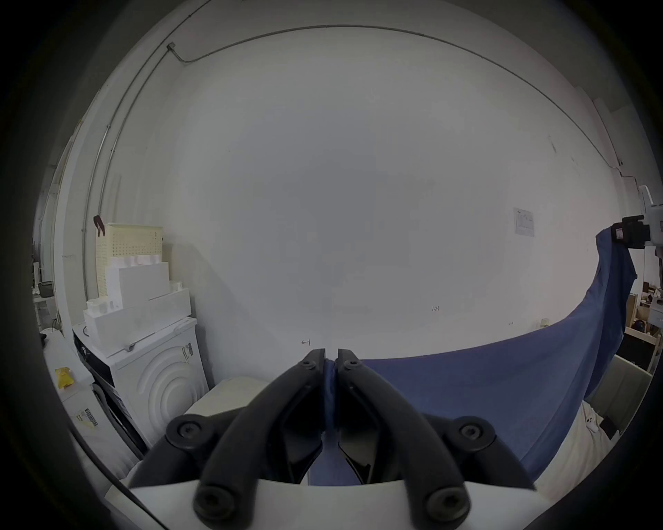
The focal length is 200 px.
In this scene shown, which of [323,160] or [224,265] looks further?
[224,265]

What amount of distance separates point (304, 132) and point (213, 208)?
643mm

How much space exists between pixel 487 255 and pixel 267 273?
1176 millimetres

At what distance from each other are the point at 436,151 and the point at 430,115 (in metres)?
0.257

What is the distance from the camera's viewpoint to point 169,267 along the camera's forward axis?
3.181 feet

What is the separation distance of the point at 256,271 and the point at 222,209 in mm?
395

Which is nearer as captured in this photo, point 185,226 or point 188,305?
point 188,305

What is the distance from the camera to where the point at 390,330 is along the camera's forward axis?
0.910 m

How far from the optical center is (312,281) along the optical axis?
921mm

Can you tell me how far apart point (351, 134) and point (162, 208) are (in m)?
1.265

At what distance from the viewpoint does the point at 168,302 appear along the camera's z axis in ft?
2.361

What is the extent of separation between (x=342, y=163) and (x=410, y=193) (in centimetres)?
36.0

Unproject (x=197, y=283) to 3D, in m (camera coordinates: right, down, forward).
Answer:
(-0.782, 0.104, 0.962)

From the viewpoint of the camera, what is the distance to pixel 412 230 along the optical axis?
87.5 centimetres

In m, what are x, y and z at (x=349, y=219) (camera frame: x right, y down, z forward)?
(0.084, -0.215, 0.892)

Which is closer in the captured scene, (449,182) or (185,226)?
(449,182)

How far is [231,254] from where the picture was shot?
0.941m

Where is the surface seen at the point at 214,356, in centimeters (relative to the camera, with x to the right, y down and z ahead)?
(-72.6, 56.3, 98.6)

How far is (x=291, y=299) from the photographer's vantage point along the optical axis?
0.933m

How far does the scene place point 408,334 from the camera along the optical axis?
90.5cm

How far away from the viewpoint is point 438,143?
2.710 feet
